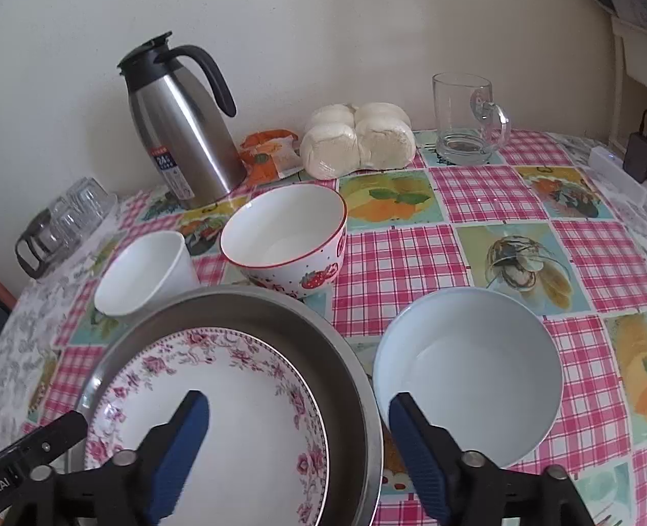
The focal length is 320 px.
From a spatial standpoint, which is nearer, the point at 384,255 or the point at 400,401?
the point at 400,401

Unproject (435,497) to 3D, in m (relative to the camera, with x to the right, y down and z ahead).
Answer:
(0.031, 0.059, 0.061)

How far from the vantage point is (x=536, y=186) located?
32.7cm

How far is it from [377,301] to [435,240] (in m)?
0.09

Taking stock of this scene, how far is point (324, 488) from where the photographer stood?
12.1 centimetres

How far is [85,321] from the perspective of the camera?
343 millimetres

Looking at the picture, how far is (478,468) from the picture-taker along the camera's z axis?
0.06 meters

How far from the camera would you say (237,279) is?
0.32 m

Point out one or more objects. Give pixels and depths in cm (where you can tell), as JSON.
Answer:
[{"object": "floral plate", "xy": [239, 411], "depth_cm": 18.6}, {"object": "steel thermos jug", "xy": [183, 130], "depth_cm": 38.0}, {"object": "strawberry bowl", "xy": [285, 243], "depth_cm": 33.1}, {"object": "steel basin", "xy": [341, 360], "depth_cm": 16.7}, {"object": "large white bowl", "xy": [469, 376], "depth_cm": 17.6}, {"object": "glass mug", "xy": [464, 115]}]

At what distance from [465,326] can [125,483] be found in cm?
20.0

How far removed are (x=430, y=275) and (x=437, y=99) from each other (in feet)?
0.83

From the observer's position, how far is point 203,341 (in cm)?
20.0

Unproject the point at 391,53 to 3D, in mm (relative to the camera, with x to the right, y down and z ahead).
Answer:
(118, -350, 426)

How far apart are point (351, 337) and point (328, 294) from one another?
51 mm

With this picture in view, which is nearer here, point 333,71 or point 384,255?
point 384,255

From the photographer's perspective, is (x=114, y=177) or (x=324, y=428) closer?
(x=324, y=428)

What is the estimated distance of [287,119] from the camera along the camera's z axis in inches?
20.56

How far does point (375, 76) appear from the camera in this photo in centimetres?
45.8
